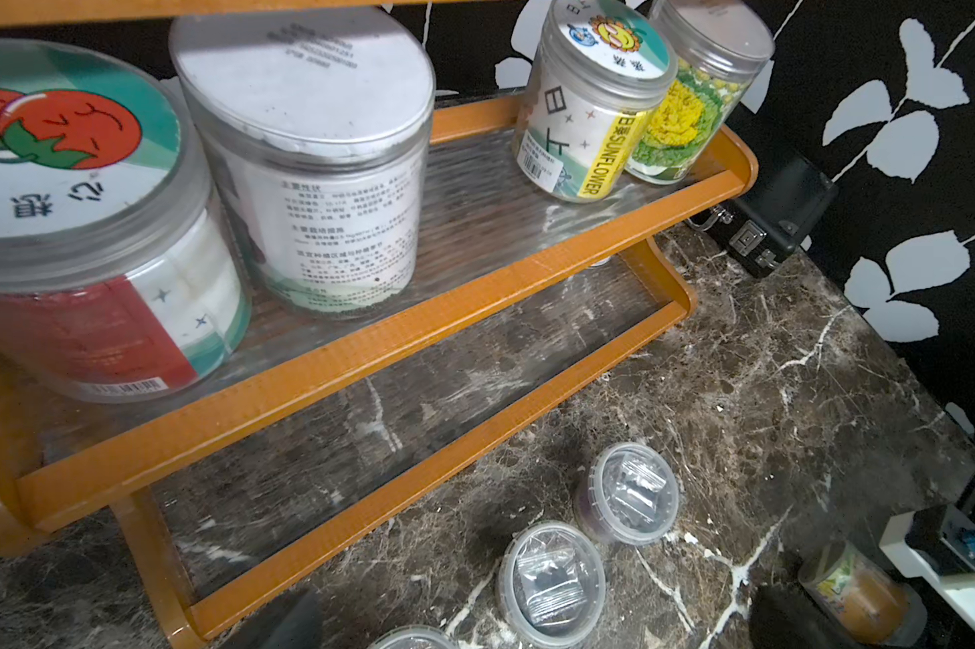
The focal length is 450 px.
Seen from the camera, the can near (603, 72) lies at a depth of 24 centimetres.
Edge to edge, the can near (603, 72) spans 8 centimetres.
